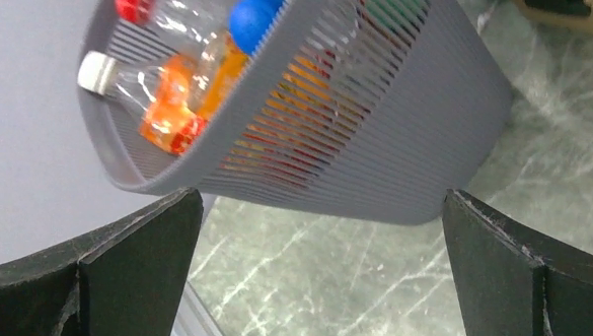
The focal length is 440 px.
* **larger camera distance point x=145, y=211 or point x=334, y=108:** point x=334, y=108
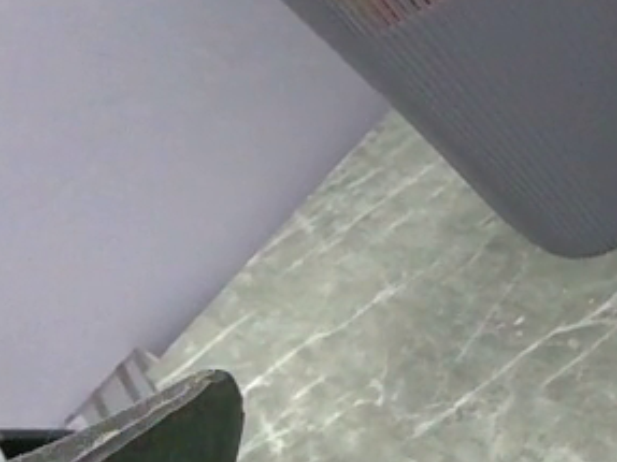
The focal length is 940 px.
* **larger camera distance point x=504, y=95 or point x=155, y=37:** point x=155, y=37
